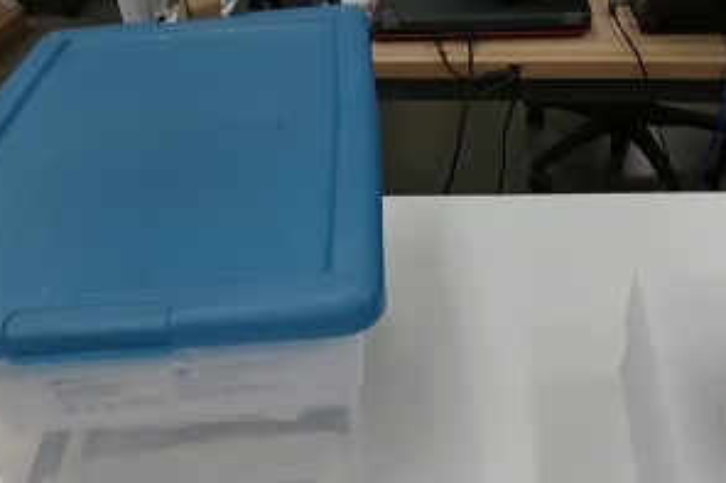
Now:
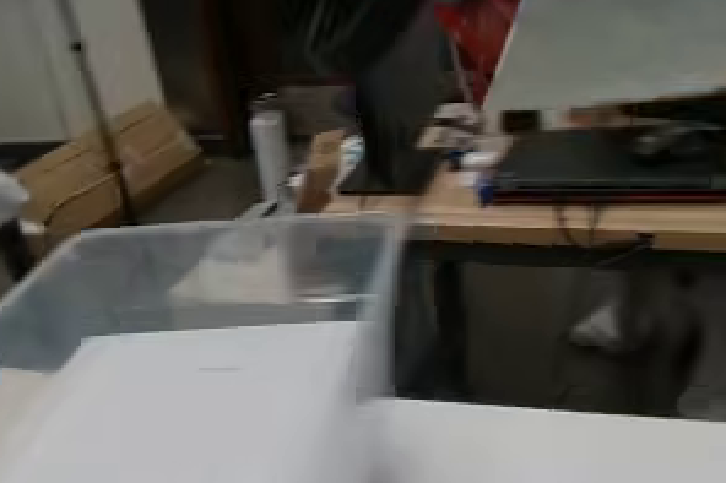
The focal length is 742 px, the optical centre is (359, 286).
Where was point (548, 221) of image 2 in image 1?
[430, 56]
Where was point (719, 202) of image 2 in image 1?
[571, 36]
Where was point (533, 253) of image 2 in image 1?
[417, 86]
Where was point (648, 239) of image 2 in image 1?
[517, 69]
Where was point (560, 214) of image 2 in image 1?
[440, 49]
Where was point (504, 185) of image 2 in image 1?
[384, 23]
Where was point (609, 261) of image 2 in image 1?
[483, 90]
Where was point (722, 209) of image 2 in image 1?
[573, 41]
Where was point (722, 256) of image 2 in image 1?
[574, 82]
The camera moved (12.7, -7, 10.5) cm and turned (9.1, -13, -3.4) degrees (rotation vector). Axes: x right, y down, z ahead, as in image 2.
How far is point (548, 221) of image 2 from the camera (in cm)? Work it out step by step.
Match in image 1: (430, 56)
Lens distortion: small
With the camera's turn undone = (430, 56) rotated by (-9.1, 13, 3.4) degrees = (612, 182)
Shift in x = 612 − 548 = 64 px
Pixels from centre = 612 − 359 = 253 px
Depth = (focal length × move right − pixels from centre × move ahead) / shift = (742 × 12.7 − 253 × 10.5) / 64 = (9423.4 − 2656.5) / 64 = 6766.9 / 64 = 105.7 cm
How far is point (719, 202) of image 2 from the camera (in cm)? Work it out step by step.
Match in image 1: (571, 36)
Lens distortion: small
With the camera's turn undone = (571, 36) rotated by (-9.1, 13, 3.4) degrees = (769, 163)
Shift in x = 769 − 719 = 50 px
Pixels from centre = 769 − 359 = 410 px
Depth = (focal length × move right − pixels from centre × move ahead) / shift = (742 × 12.7 − 410 × 10.5) / 50 = (9423.4 − 4305) / 50 = 5118.4 / 50 = 102.4 cm
